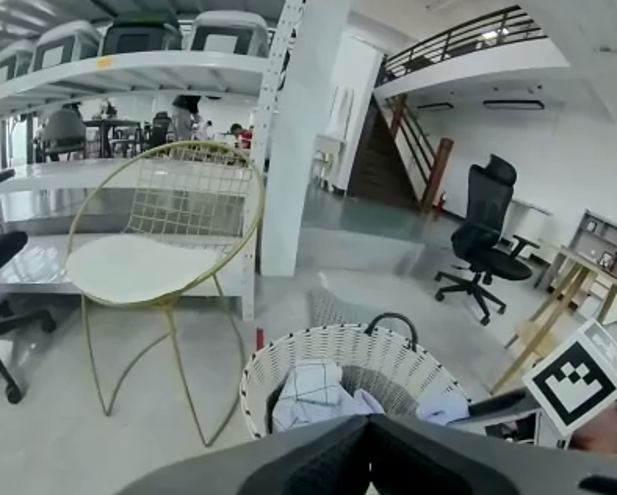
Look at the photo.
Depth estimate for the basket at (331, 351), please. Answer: 0.52m
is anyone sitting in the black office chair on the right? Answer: No, that chair is empty.
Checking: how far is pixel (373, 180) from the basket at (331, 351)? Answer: 3.74m
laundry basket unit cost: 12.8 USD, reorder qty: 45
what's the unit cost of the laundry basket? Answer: The unit cost is 12.8 USD.
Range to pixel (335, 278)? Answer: 1.61m
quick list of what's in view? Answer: wire chair, basket with cloth, office chair, shelving, staircase, black-and-white marker
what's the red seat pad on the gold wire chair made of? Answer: can't tell the material, but the pad is white, not red
